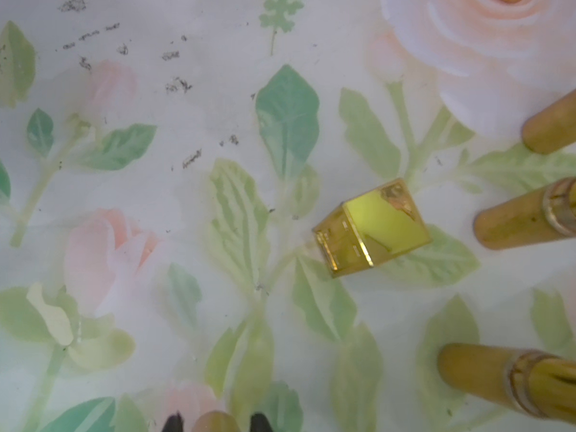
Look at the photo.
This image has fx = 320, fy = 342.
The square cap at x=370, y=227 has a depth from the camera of 12 centimetres.
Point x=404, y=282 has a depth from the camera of 15 centimetres.
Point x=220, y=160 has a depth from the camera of 15 centimetres.
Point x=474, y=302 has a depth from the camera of 16 centimetres.
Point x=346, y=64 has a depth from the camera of 17 centimetres.
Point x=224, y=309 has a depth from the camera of 13 centimetres.
